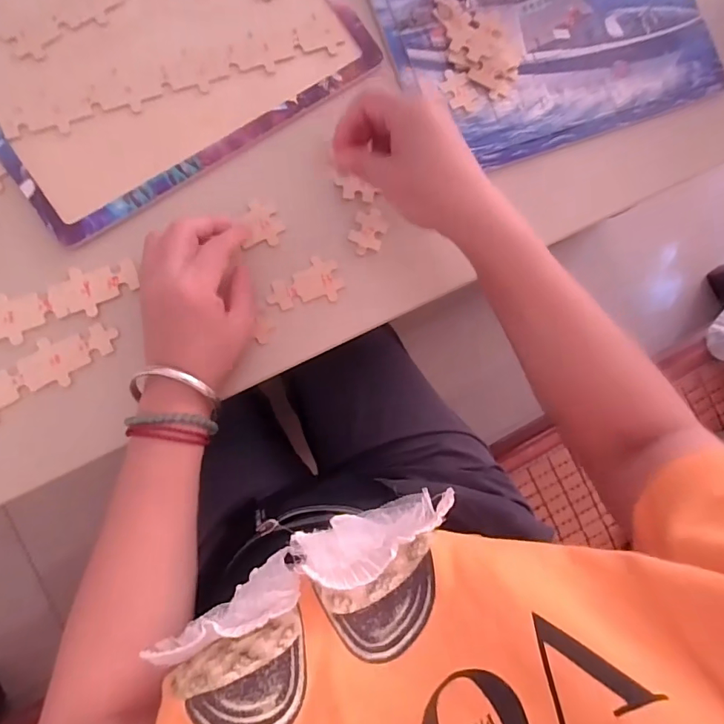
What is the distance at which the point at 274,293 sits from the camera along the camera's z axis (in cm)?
37.1

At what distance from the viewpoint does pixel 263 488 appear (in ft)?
1.378

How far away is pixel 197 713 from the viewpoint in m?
0.207

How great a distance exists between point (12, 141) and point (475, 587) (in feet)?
1.410

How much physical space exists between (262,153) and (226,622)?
12.89 inches

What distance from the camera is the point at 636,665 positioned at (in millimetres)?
163

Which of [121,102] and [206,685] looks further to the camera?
[121,102]

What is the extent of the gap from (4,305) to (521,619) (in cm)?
38.7

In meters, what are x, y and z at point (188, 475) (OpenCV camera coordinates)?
(-0.117, 0.076, 0.316)

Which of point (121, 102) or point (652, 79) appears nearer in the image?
point (121, 102)

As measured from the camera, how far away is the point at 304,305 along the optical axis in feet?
1.225

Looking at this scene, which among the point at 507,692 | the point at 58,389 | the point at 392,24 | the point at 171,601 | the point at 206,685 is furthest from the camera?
the point at 392,24

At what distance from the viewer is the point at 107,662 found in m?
0.264

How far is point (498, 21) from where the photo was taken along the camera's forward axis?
396 millimetres

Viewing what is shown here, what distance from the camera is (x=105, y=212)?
1.166 feet

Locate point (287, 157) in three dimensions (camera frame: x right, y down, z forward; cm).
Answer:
(-6.0, -16.4, 37.8)

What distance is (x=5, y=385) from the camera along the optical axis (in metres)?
0.339

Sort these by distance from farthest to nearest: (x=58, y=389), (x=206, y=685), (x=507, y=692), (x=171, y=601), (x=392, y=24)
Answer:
1. (x=392, y=24)
2. (x=58, y=389)
3. (x=171, y=601)
4. (x=206, y=685)
5. (x=507, y=692)

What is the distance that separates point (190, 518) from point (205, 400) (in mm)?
79

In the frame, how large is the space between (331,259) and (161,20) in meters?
0.229

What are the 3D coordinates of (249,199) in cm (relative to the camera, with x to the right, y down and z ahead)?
(-8.8, -12.8, 37.1)

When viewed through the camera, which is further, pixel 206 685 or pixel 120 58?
pixel 120 58

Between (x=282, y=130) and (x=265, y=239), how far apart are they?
8.9 cm
